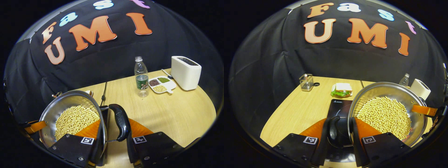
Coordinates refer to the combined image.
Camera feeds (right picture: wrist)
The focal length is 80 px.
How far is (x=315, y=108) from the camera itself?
14.63 inches

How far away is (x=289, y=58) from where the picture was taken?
629mm

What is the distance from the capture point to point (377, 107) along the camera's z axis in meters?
0.21

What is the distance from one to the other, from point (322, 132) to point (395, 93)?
286 mm

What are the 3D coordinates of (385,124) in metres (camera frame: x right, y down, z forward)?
(0.144, 0.136, 0.154)

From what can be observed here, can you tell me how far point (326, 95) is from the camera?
18.66 inches

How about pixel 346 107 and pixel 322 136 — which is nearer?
pixel 322 136

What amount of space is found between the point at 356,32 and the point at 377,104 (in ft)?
2.07

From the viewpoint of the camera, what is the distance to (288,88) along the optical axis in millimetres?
678

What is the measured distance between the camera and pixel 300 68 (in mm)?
749

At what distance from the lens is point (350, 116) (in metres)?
0.14

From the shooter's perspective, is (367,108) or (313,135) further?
(367,108)

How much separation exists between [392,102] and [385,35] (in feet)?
2.14

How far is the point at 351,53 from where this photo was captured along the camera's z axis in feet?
1.93

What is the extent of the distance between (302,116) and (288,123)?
0.09m

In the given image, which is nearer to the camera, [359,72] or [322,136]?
[322,136]

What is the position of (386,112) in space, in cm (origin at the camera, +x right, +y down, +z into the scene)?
(16.8, 10.6, 18.9)
